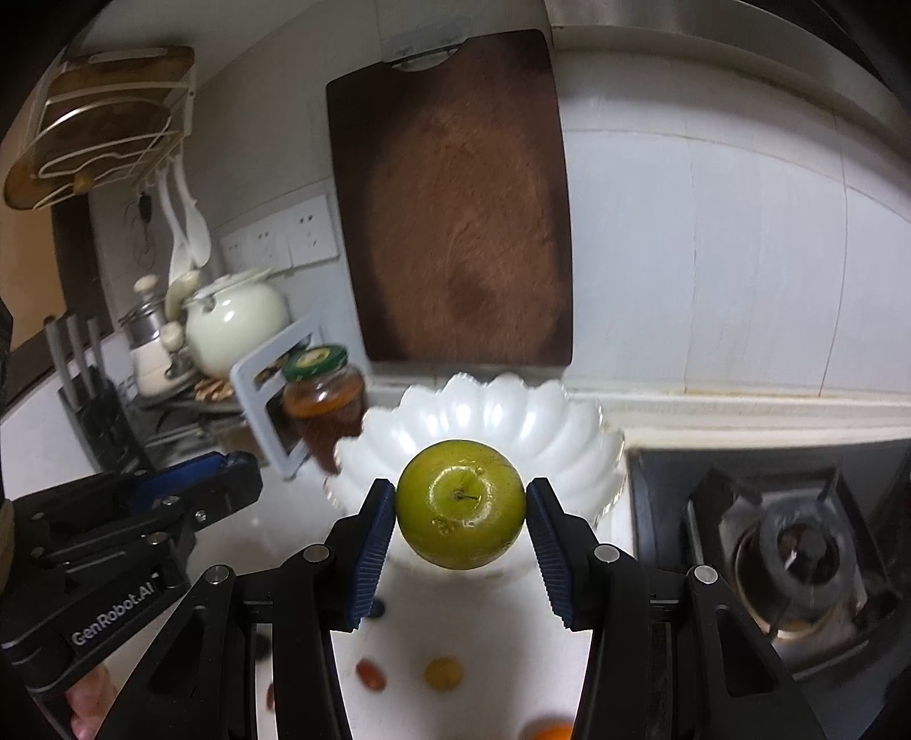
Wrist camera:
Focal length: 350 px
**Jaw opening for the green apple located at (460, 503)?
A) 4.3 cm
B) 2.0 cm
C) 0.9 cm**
A)

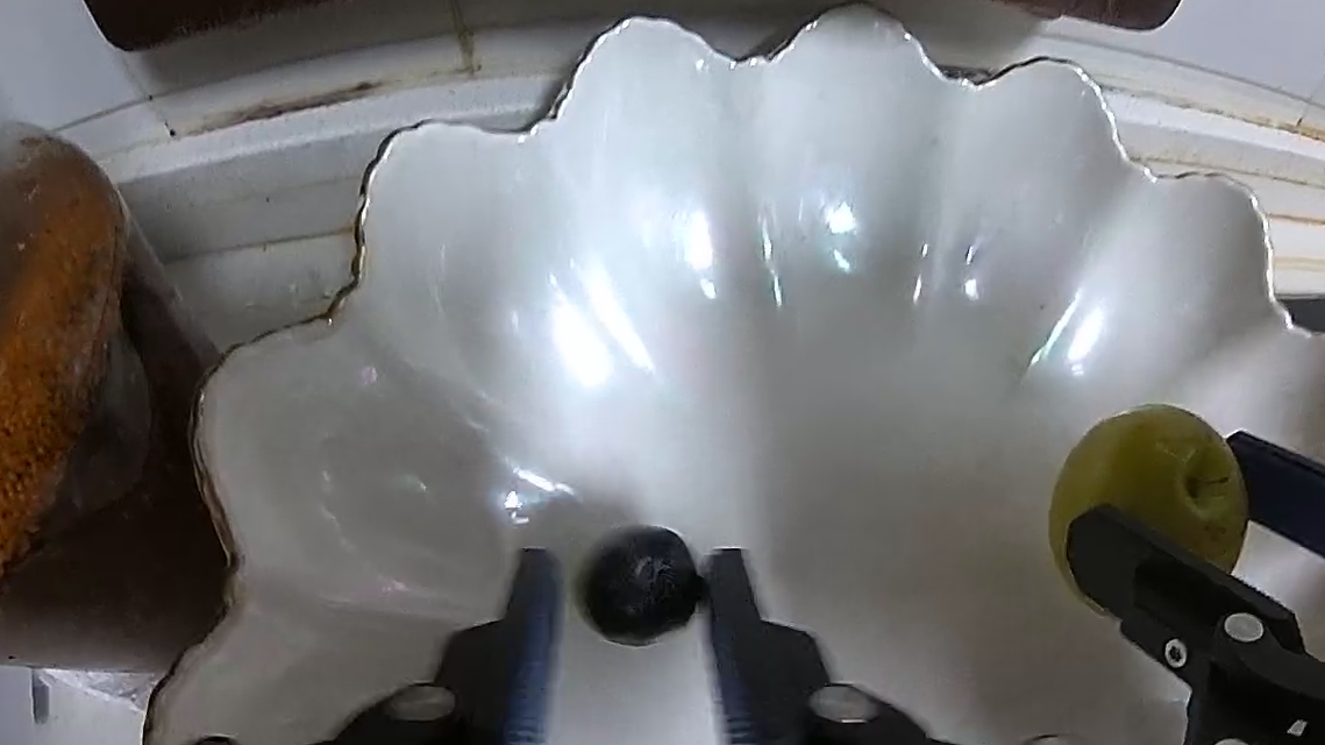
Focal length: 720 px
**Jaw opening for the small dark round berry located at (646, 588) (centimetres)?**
2.1 cm

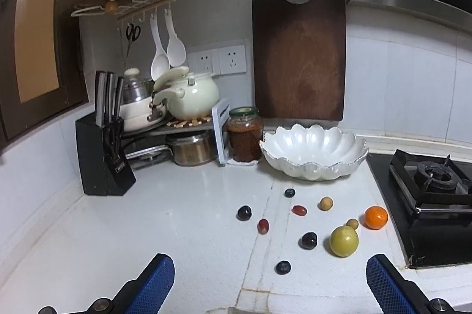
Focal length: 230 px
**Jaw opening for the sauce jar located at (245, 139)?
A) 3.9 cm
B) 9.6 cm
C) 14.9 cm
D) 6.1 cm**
B)

